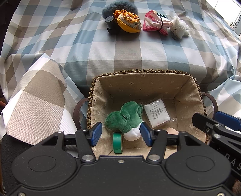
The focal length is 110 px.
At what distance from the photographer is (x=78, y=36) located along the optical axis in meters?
0.281

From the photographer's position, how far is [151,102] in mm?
270

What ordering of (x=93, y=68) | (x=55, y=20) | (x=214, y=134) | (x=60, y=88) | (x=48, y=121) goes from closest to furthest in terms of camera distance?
(x=214, y=134)
(x=48, y=121)
(x=60, y=88)
(x=93, y=68)
(x=55, y=20)

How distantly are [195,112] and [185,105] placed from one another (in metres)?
0.037

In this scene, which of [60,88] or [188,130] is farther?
[188,130]

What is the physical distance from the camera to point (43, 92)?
12.7 centimetres

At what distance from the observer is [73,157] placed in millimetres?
55

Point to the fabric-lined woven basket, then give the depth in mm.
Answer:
(141, 71), 228 mm

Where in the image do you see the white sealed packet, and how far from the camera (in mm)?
(157, 112), 255 mm

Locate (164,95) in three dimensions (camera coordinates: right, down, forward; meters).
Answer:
(0.113, -0.008, 0.280)

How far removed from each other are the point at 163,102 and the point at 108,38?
218mm

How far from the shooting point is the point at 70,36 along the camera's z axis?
0.944 feet

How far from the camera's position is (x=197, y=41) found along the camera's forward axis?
10.88 inches

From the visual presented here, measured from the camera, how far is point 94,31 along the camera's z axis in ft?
0.941

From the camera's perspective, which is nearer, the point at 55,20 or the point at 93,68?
the point at 93,68

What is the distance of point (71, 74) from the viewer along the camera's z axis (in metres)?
0.246

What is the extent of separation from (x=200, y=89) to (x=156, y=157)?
22.1cm

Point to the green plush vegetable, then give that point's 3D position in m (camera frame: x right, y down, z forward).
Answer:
(126, 120), at (0.010, 0.045, 0.227)

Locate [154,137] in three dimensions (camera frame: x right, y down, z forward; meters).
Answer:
(0.029, 0.034, 0.091)

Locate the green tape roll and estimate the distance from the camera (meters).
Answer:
[118,142], 0.218 meters

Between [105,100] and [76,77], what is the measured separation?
8.8cm
